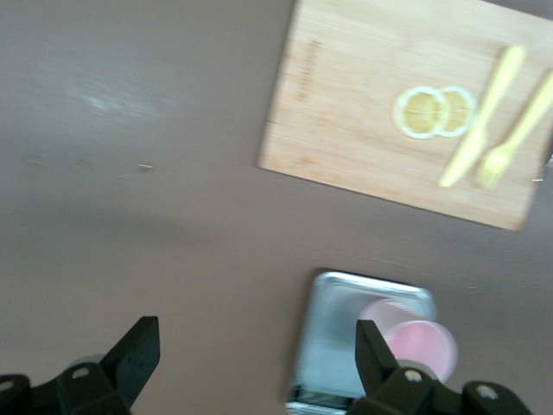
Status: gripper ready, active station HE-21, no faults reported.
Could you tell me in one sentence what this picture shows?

A grey surface holds a wooden board with two lemon slices, a yellow knife and a yellow fork, while a shiny metal tray with something pink and round on it sits near black gripper fingers.

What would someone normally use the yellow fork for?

It is normally used for picking up and eating food.

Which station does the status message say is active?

Station HE-21

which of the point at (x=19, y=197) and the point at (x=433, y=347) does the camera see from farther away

the point at (x=19, y=197)

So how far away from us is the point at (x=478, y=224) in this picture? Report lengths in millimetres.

423 millimetres

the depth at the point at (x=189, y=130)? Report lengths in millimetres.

398 millimetres

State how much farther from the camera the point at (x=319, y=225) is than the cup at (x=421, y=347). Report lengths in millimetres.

81 millimetres

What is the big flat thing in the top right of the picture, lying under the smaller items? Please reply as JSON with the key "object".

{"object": "wooden cutting board"}

